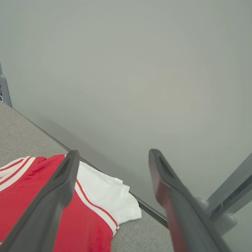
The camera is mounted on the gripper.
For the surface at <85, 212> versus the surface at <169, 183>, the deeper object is the surface at <85, 212>.
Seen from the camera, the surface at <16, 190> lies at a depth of 22.6 cm.
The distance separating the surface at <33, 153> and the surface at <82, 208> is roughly 13.7 cm.
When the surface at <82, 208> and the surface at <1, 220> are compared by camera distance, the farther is the surface at <82, 208>.
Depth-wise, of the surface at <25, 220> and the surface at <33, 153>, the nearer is the surface at <25, 220>.
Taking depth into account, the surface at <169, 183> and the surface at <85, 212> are 19.3 cm apart.
